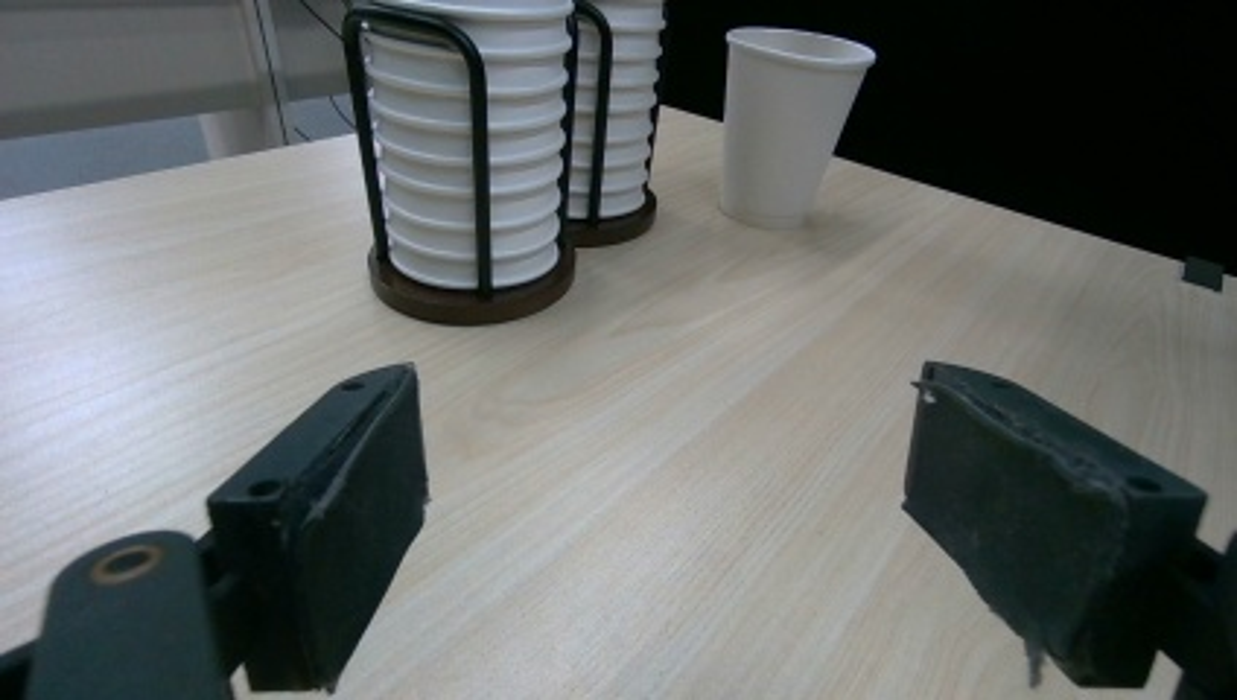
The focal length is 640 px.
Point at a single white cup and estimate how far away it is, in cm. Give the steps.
Location: (795, 123)
Endpoints: (723, 125), (843, 130)
Apparent size = √((843 - 723)² + (130 - 125)²) = 120 px
Real size ≈ 7.2 cm
Distance = focal length × real size / apparent size = 640 × 7.2 / 120 = 38.4 cm
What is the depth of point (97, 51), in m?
1.342
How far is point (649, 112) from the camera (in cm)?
36.7
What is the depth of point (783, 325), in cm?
32.3
